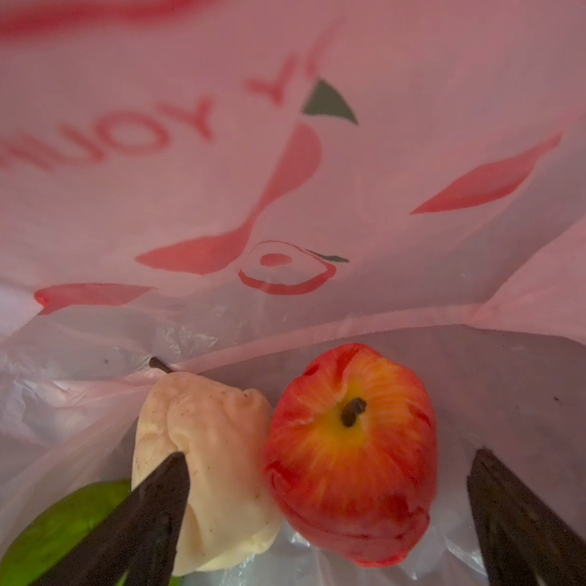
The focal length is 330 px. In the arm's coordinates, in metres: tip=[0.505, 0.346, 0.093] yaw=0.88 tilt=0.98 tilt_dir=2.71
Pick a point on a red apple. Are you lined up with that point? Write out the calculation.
Red apple: at (351, 444)
Spot straight below the gripper: (345, 470)
Gap right in the picture ≈ 0.001 m
Gap up in the picture ≈ 0.008 m
Picture right, in the arm's axes = (cos(yaw), sin(yaw)) = (cos(0.88), sin(0.88)) = (0.637, 0.771)
Picture up, in the arm's axes = (-sin(yaw), cos(yaw)) = (-0.771, 0.637)
Move = gap right × picture right + gap up × picture up = 0.001 × (0.637, 0.771) + 0.008 × (-0.771, 0.637) = (-0.006, 0.006) m
Goal = tip + move = (0.505, 0.346) + (-0.006, 0.006) = (0.499, 0.352) m
Length of the move = √((-0.006)² + 0.006²) = 0.008 m
Lined up (within 0.02 m)? 0.008 < 0.02, so yes
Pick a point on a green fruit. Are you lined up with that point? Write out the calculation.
Green fruit: at (65, 523)
Spot straight below the gripper: (345, 470)
Gap right in the picture ≈ -0.130 m
Gap up in the picture ≈ -0.019 m
Picture right, in the arm's axes = (cos(yaw), sin(yaw)) = (cos(0.88), sin(0.88)) = (0.637, 0.771)
Picture up, in the arm's axes = (-sin(yaw), cos(yaw)) = (-0.771, 0.637)
Move = gap right × picture right + gap up × picture up = -0.130 × (0.637, 0.771) + (-0.019) × (-0.771, 0.637) = (-0.068, -0.112) m
Goal = tip + move = (0.505, 0.346) + (-0.068, -0.112) = (0.437, 0.234) m
Length of the move = √((-0.068)² + (-0.112)²) = 0.131 m
Lined up (within 0.02 m)? 0.131 ≥ 0.02, so no
